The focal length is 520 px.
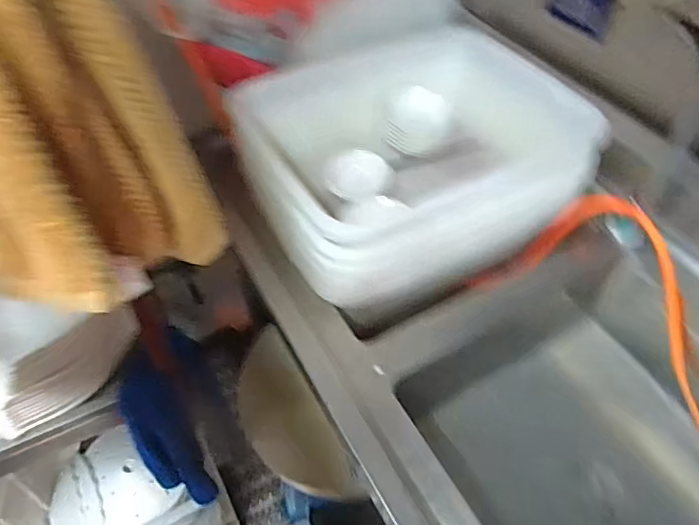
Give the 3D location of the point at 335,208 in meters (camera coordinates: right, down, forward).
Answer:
(-0.023, -0.088, 0.844)

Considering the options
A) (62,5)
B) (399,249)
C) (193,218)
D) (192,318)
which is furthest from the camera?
(192,318)

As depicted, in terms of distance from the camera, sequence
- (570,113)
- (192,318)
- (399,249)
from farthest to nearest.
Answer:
1. (192,318)
2. (570,113)
3. (399,249)

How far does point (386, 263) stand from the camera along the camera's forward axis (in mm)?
784

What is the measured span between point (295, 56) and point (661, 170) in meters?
0.655

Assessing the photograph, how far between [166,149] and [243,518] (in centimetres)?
113.8

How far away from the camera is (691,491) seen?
0.804m

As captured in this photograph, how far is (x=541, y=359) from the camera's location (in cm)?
92.2

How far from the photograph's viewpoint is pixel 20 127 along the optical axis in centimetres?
33.2

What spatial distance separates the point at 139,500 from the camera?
3.350 ft

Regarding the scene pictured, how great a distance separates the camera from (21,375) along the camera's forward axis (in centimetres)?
54.1

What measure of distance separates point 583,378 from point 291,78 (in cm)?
75.4

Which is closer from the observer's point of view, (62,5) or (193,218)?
(62,5)

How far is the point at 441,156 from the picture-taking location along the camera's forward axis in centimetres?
99.8

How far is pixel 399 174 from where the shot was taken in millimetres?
949

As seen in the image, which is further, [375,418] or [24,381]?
[375,418]

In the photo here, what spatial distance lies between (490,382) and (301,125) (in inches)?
23.27

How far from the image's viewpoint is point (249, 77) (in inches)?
36.46

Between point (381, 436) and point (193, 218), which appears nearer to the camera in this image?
point (193, 218)

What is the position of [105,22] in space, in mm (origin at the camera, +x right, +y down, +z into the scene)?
(-186, -183, 394)

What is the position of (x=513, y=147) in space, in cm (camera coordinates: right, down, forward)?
(29.6, -20.7, 93.0)

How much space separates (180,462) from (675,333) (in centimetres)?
83.5

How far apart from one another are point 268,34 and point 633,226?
28.18 inches
